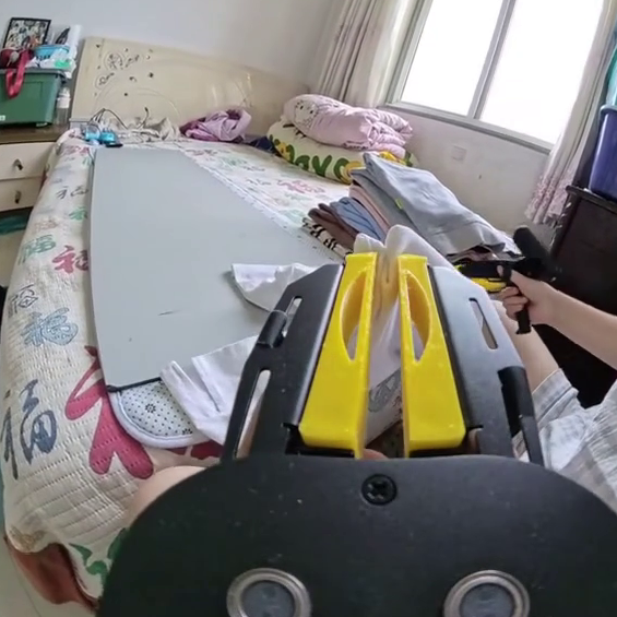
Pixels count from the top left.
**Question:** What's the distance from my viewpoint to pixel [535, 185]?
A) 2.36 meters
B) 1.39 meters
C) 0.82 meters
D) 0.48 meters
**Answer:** B) 1.39 meters

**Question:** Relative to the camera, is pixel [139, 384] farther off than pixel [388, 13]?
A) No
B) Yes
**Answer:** A) No

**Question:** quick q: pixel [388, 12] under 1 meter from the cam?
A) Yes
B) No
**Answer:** B) No

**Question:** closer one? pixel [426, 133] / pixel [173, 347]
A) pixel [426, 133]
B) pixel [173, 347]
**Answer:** B) pixel [173, 347]

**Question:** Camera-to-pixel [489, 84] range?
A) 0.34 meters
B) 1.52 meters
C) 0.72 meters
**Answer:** B) 1.52 meters

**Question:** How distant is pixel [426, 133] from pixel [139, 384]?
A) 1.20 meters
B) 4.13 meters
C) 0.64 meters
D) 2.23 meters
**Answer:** D) 2.23 meters

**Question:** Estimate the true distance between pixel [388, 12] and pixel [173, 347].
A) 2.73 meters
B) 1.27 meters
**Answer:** A) 2.73 meters

